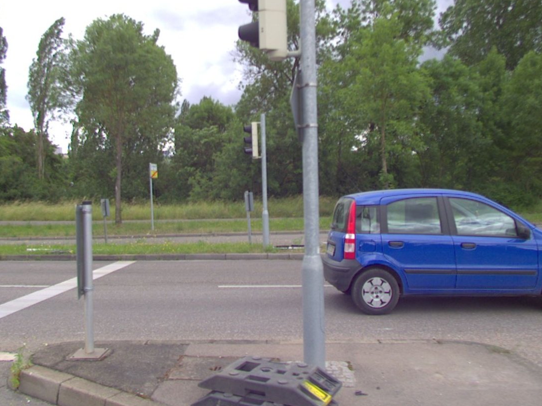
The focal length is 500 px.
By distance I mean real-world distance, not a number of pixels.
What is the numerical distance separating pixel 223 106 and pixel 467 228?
44.9 metres

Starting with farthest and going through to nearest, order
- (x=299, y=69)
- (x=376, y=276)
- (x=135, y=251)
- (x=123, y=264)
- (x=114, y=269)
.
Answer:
(x=135, y=251) > (x=123, y=264) > (x=114, y=269) > (x=376, y=276) > (x=299, y=69)

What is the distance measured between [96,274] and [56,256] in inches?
123

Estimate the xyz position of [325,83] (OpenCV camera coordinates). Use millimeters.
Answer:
(373, -823, 3576)

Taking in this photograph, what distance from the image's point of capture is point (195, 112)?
4841 centimetres

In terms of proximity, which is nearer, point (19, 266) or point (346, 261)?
point (346, 261)

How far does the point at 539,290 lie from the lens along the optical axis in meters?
6.27

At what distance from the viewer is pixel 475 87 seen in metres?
32.4

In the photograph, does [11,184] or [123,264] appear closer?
[123,264]

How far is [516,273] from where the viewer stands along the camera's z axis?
6298 millimetres

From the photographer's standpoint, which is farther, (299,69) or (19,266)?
(19,266)

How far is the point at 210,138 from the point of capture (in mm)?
44530

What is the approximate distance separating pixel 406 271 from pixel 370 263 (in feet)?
1.40

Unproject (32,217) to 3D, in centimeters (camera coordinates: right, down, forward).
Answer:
(-1475, 86, 2963)

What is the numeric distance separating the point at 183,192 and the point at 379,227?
43.7 meters

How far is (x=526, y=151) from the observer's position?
3531 cm

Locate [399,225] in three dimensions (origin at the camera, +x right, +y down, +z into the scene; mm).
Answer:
(1758, 300, 7138)

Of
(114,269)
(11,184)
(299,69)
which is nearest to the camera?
(299,69)

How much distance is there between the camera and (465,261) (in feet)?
20.4

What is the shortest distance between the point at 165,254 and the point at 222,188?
71.7ft

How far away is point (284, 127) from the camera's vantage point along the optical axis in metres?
32.9

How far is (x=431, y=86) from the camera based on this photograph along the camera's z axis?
73.0 feet

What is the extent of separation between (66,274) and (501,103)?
2648 cm
